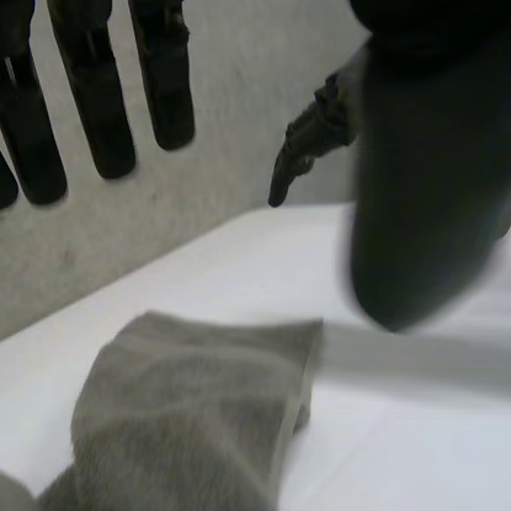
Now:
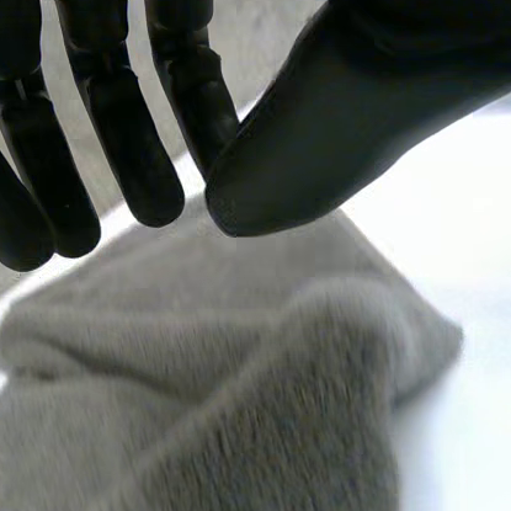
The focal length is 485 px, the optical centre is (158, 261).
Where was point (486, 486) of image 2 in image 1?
out of view
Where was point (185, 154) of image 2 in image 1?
[57, 313]
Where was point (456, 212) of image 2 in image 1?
out of view
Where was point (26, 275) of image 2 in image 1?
out of view
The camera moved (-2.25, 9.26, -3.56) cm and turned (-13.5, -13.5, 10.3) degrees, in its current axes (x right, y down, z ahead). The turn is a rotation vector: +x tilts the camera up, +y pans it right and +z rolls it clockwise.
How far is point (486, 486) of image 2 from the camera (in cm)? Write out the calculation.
Match in image 1: out of view, so can't triangulate
Depth by eye ≈ 19.6 cm
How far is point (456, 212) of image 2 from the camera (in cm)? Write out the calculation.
Match in image 1: out of view, so can't triangulate
Depth by eye ≈ 31.2 cm
